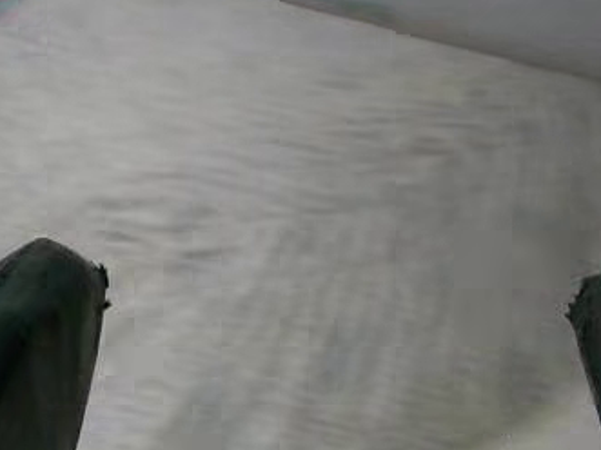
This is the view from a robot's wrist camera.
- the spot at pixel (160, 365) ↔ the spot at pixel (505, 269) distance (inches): 14.6
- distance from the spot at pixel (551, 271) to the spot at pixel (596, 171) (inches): 10.2
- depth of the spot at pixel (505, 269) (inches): 29.4
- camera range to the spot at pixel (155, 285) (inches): 24.8
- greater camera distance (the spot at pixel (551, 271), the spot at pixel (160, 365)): spot at pixel (551, 271)
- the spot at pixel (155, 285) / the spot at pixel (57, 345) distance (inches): 22.0
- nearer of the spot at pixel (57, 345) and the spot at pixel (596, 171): spot at pixel (57, 345)
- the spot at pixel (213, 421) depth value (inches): 20.4
